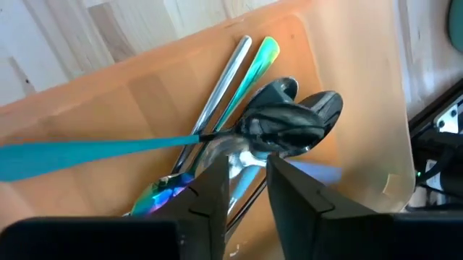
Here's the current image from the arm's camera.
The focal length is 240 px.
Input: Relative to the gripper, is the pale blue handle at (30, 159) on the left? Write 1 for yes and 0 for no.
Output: 1
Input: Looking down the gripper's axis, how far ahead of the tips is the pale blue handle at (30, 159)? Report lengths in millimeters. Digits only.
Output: 19
